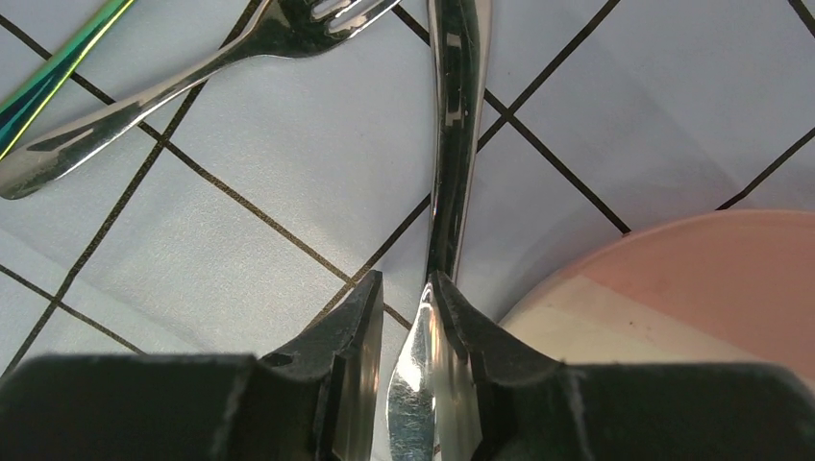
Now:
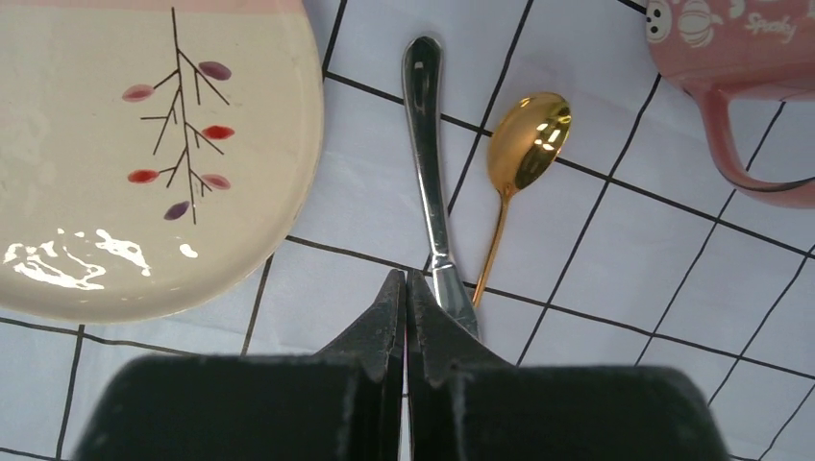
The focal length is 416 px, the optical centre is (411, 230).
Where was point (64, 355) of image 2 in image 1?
out of view
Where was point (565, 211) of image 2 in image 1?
out of view
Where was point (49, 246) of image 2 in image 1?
out of view
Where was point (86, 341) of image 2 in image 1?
out of view
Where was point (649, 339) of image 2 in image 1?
out of view
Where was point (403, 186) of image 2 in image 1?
out of view
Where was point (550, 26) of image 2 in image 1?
out of view
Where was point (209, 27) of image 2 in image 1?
out of view
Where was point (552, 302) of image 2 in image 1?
out of view
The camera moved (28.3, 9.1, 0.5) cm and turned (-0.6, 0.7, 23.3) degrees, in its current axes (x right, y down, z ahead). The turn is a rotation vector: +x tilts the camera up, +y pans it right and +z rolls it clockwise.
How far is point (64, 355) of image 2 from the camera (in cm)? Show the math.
In image 1: out of view, so can't triangulate
Depth by eye ≈ 21.7 cm
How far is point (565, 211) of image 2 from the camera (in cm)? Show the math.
In image 1: out of view, so can't triangulate
Depth by eye ≈ 23.6 cm
